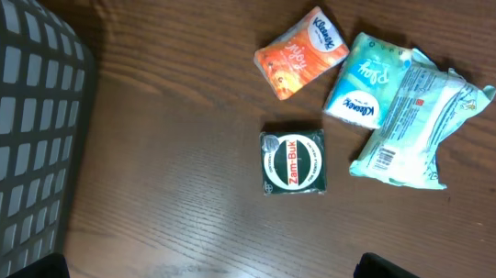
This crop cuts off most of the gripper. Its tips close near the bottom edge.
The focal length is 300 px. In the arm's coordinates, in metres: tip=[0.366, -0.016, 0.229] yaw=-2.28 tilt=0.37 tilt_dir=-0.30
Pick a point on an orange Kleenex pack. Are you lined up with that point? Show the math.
Orange Kleenex pack: pixel (310, 50)
Spot straight below the gripper: (241, 170)
Error right in the image ≈ 0.061 m
Error up in the image ≈ 0.117 m
Image right, in the arm's axes = (cos(yaw), sin(yaw)) = (cos(-2.28), sin(-2.28)) = (-0.651, -0.759)
Image up, in the arm's axes = (-sin(yaw), cos(yaw)) = (0.759, -0.651)
Move = error right × image right + error up × image up = 0.061 × (-0.651, -0.759) + 0.117 × (0.759, -0.651) = (0.049, -0.122) m
Goal = tip + move = (0.366, -0.016) + (0.049, -0.122) = (0.415, -0.138) m
Length of the move = √(0.049² + (-0.122)²) = 0.131 m
Lined up (within 0.02 m)? 0.131 ≥ 0.02, so no
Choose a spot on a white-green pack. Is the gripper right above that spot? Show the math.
White-green pack: pixel (436, 101)
Spot straight below the gripper: (241, 170)
Error right in the image ≈ 0.168 m
Error up in the image ≈ 0.072 m
Image right, in the arm's axes = (cos(yaw), sin(yaw)) = (cos(-2.28), sin(-2.28)) = (-0.651, -0.759)
Image up, in the arm's axes = (-sin(yaw), cos(yaw)) = (0.759, -0.651)
Move = error right × image right + error up × image up = 0.168 × (-0.651, -0.759) + 0.072 × (0.759, -0.651) = (-0.055, -0.174) m
Goal = tip + move = (0.366, -0.016) + (-0.055, -0.174) = (0.311, -0.190) m
Length of the move = √((-0.055)² + (-0.174)²) = 0.182 m
Lined up (within 0.02 m)? 0.182 ≥ 0.02, so no
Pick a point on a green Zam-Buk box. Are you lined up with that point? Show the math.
Green Zam-Buk box: pixel (293, 150)
Spot straight below the gripper: (241, 170)
Error right in the image ≈ 0.052 m
Error up in the image ≈ 0.024 m
Image right, in the arm's axes = (cos(yaw), sin(yaw)) = (cos(-2.28), sin(-2.28)) = (-0.651, -0.759)
Image up, in the arm's axes = (-sin(yaw), cos(yaw)) = (0.759, -0.651)
Move = error right × image right + error up × image up = 0.052 × (-0.651, -0.759) + 0.024 × (0.759, -0.651) = (-0.016, -0.055) m
Goal = tip + move = (0.366, -0.016) + (-0.016, -0.055) = (0.350, -0.071) m
Length of the move = √((-0.016)² + (-0.055)²) = 0.057 m
Lined up (within 0.02 m)? 0.057 ≥ 0.02, so no
